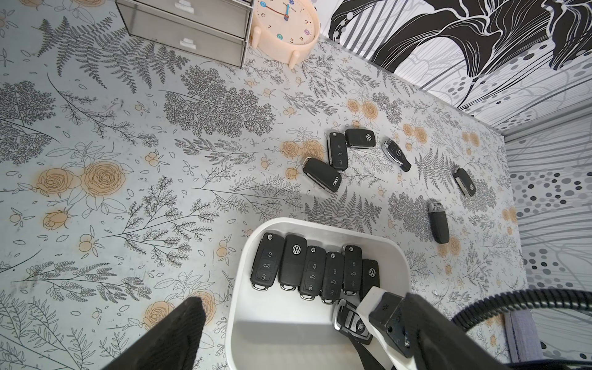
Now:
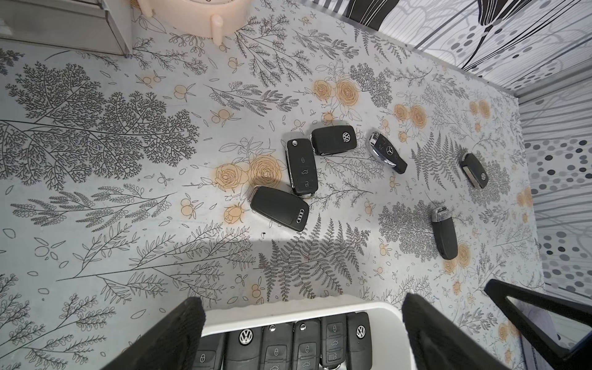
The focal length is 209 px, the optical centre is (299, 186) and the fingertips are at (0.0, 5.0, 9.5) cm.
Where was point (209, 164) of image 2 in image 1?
[279, 139]
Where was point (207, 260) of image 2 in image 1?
[273, 198]
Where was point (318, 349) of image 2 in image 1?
[341, 275]
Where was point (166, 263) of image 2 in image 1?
[249, 193]
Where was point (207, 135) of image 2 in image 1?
[280, 121]
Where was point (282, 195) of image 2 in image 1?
[324, 165]
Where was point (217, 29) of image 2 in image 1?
[295, 59]
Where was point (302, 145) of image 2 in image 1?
[339, 136]
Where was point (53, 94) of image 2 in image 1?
[201, 83]
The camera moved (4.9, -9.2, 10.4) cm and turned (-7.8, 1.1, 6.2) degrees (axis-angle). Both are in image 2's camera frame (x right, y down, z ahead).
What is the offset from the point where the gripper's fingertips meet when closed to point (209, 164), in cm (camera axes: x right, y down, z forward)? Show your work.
Match in image 1: (279, 139)
Lens distortion: small
With the camera's turn undone = (279, 139) rotated by (7.8, -1.1, -6.2) degrees = (267, 111)
Parallax in x = 267 − 209 = 58 px
Pixels from centre = 267 − 299 = -32 px
Depth = (focal length × move right − pixels from centre × move ahead) / parallax = (209 × 4.9 − (-32) × 10.4) / 58 = (1024.1 − (-332.8)) / 58 = 1356.9 / 58 = 23.4 cm
Right of the camera ≈ -10.1 cm
Down from the camera ≈ -2.3 cm
From the fingertips = (right, down, depth) − fingertips = (-10.1, -2.3, 23.4) − (0.0, 5.0, 9.5) = (-10.1, -7.3, 13.9) cm
Between the fingers? no
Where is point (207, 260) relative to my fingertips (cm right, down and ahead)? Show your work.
Match in image 1: (273, 198)
Lens distortion: small
With the camera's turn undone = (273, 198) rotated by (7.8, -1.1, -6.2) degrees = (269, 173)
Parallax in y = 173 − 260 = -87 px
Pixels from centre = 173 − 186 = -13 px
Depth = (focal length × move down − pixels from centre × move ahead) / parallax = (209 × (-9.2) − (-13) × 10.4) / (-87) = (-1922.8 − (-135.2)) / (-87) = -1787.6 / (-87) = 20.5 cm
Right of the camera ≈ -9.1 cm
Down from the camera ≈ 6.8 cm
From the fingertips = (right, down, depth) − fingertips = (-9.1, 6.8, 20.5) − (0.0, 5.0, 9.5) = (-9.1, 1.8, 11.0) cm
Between the fingers? no
